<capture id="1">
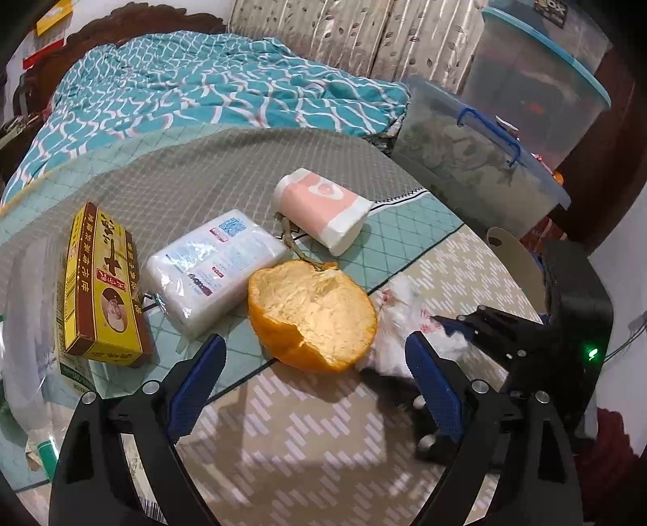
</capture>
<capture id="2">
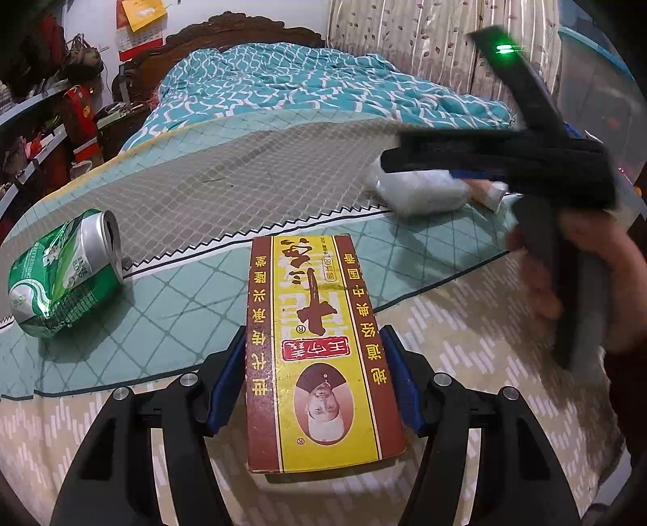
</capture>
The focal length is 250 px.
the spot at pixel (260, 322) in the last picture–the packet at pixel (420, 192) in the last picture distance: 6.3 inches
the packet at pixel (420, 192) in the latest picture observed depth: 7.2 inches
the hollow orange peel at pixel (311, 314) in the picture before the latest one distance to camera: 6.2 inches
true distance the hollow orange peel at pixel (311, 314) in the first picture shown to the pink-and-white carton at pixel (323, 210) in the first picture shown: 4.0 inches
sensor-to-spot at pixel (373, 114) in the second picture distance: 15.7 inches
